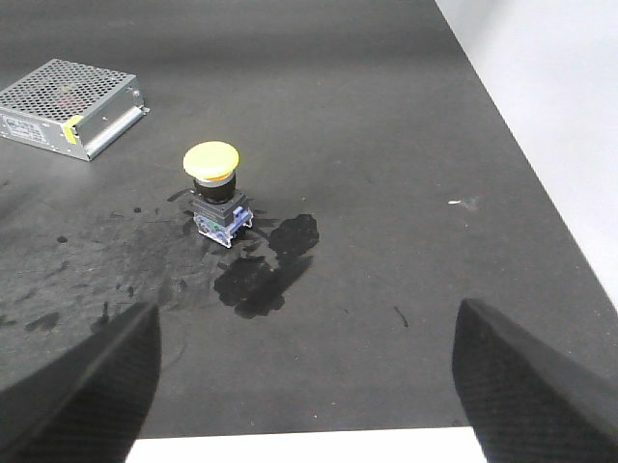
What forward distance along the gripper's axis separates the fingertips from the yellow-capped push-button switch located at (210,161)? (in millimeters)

About 224 mm.

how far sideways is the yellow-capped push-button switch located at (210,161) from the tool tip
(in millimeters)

Left 66 mm.

